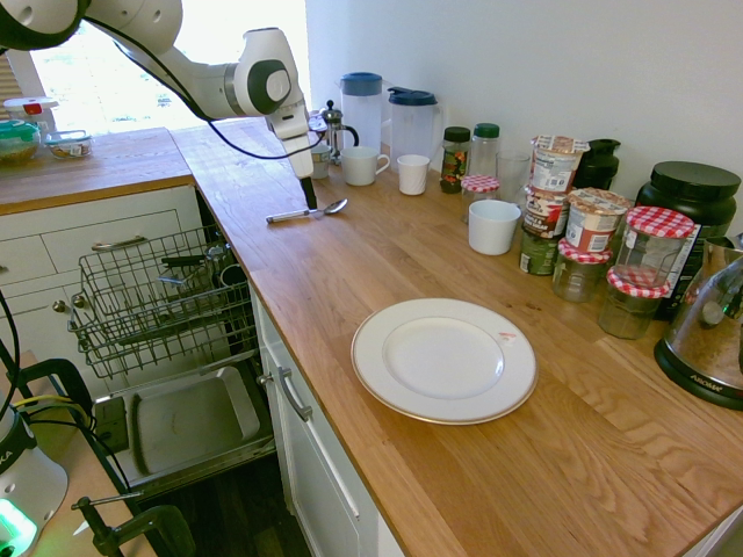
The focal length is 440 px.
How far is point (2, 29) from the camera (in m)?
0.386
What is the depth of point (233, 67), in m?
0.738
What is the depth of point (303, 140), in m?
0.836
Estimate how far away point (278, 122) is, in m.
0.835
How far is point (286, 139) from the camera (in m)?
0.838
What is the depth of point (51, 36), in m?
0.411
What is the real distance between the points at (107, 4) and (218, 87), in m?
0.252
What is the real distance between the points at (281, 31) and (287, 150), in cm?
20.4
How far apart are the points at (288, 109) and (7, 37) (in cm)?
48.8
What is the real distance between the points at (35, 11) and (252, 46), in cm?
41.1
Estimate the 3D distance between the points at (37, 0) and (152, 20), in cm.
17.3
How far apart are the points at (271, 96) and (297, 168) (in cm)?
14.3
